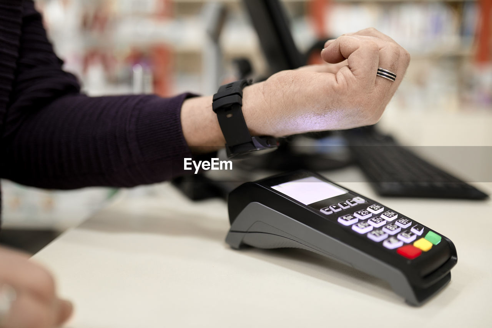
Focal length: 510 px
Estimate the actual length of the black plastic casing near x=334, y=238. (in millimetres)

171 millimetres

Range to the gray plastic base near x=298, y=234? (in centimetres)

38.3 centimetres

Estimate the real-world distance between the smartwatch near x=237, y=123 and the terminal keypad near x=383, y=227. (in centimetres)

14.2 centimetres

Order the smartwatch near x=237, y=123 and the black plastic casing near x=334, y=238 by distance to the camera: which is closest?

the black plastic casing

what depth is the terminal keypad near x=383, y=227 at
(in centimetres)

37.6 centimetres

